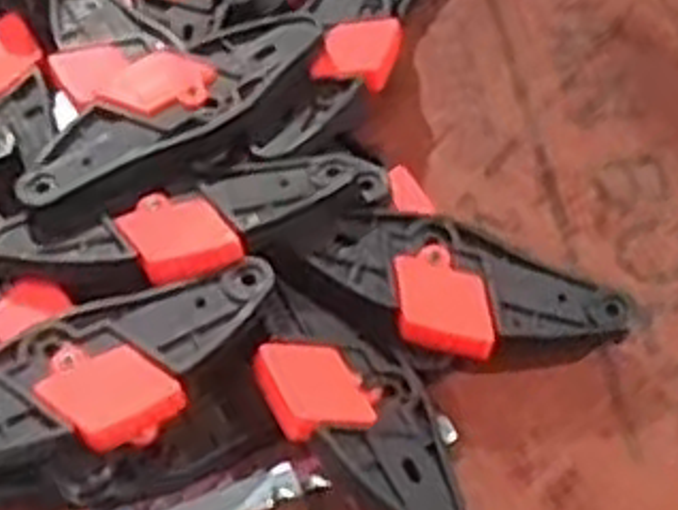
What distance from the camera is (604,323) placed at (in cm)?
42.2

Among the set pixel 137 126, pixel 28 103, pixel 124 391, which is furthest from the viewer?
pixel 28 103

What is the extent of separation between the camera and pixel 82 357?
15.84 inches

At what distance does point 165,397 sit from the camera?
395mm

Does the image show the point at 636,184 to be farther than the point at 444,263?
Yes

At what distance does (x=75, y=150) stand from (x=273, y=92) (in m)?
0.074

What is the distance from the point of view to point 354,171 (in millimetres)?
447

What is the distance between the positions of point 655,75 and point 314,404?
0.702ft

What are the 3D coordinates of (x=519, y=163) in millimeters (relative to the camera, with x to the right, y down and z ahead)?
(71, -36, 486)

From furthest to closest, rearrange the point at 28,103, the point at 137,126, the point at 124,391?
the point at 28,103 > the point at 137,126 > the point at 124,391

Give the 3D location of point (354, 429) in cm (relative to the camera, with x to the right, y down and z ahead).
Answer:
(0.5, 5.6, 40.1)

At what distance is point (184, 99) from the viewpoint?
0.452 m

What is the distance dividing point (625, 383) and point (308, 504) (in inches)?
4.61

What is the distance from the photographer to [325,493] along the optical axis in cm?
41.0

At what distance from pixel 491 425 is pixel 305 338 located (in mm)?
70

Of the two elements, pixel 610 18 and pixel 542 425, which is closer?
pixel 542 425

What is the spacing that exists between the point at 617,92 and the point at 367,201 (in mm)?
129

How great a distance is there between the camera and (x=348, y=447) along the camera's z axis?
395 millimetres

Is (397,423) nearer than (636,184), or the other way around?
(397,423)

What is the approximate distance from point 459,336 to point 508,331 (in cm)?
1.9

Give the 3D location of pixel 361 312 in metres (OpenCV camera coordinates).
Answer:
(0.008, 0.020, 0.427)

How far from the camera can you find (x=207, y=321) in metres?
0.412

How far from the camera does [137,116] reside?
0.450 m
